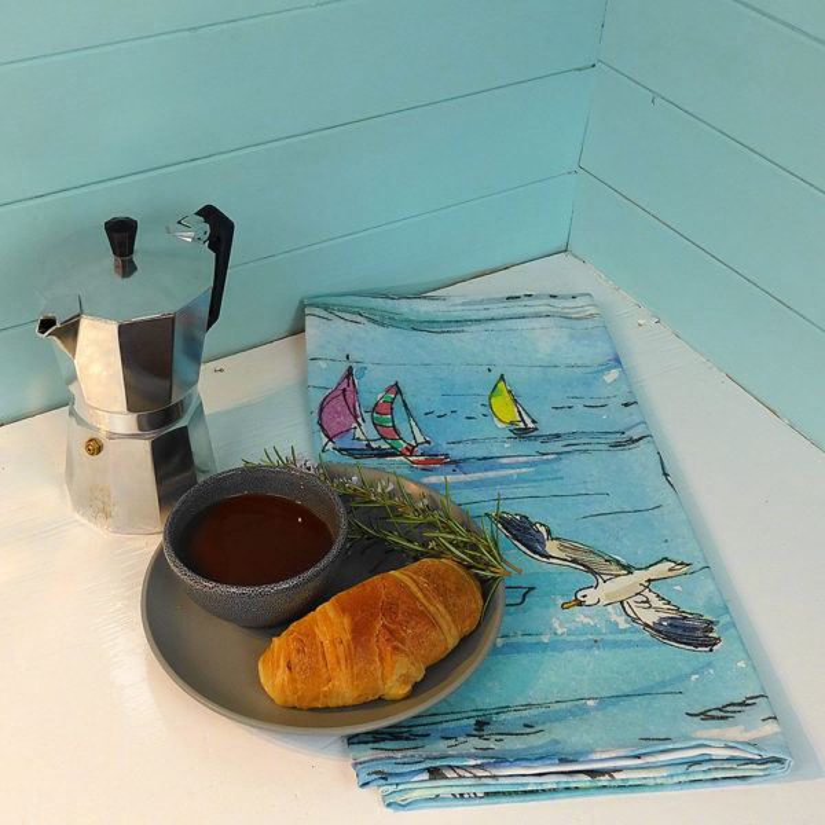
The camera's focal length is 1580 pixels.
Relative to the camera, the grey ceramic bowl at (256,594) sits at a depth of 860 mm.
For the grey ceramic bowl at (256,594), the width is 100 mm.
The Euclidean distance from the stovetop espresso maker at (136,362) to the grey ceramic plate at (239,649) measures 175 mm.
Side to side, the width of the grey ceramic plate at (239,649) is about 191 mm.
The croissant at (371,638) is roughly 65 mm across.
The longest side of the stovetop espresso maker at (136,362) is approximately 178 mm.
Along its longest axis, the croissant at (371,638) measures 129 mm.
